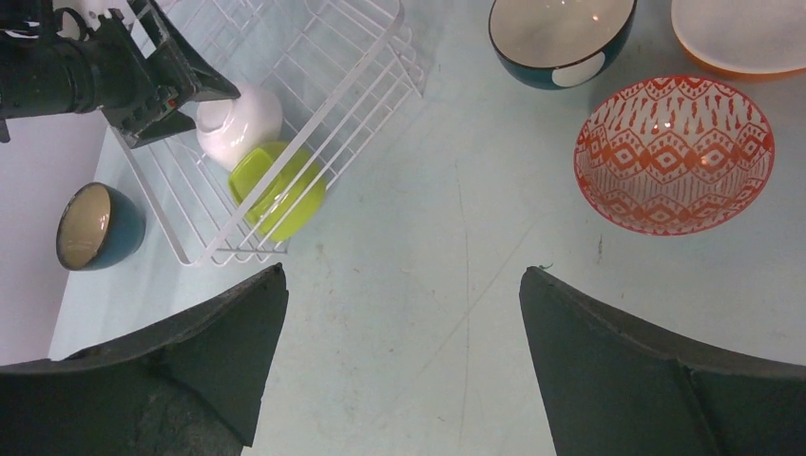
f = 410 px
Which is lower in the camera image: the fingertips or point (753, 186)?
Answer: The fingertips.
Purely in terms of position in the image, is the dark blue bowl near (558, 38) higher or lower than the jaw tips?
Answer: Higher.
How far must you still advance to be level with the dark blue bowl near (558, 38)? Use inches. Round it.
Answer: 11in.
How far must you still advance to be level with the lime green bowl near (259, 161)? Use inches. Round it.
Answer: 9in.
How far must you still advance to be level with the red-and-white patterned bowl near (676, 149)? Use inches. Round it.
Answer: 6in.
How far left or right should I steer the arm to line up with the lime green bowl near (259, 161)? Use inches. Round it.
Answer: Left by 6in.
